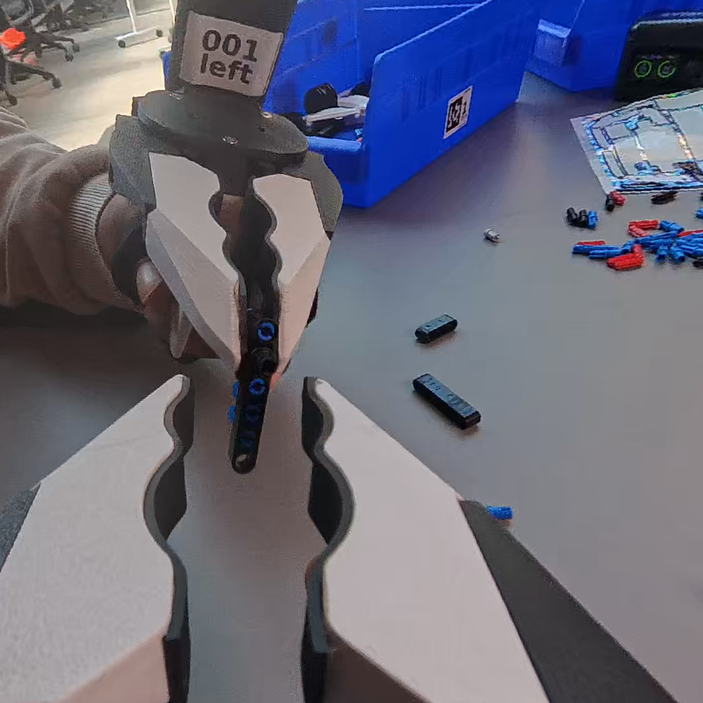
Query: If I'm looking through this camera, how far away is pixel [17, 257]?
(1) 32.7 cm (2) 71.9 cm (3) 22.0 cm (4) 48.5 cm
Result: (1) 32.7 cm
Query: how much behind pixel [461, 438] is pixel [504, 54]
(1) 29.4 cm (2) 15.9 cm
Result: (1) 29.4 cm
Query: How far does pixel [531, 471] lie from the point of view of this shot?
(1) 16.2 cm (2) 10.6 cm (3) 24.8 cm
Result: (3) 24.8 cm
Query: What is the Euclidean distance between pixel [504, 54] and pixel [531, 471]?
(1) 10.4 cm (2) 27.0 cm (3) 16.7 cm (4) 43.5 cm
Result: (4) 43.5 cm
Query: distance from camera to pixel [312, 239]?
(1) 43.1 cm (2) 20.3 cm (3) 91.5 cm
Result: (2) 20.3 cm
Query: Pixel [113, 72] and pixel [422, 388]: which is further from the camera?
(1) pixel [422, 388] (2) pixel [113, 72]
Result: (2) pixel [113, 72]
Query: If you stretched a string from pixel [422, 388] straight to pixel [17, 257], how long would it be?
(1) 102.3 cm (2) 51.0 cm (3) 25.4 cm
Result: (3) 25.4 cm
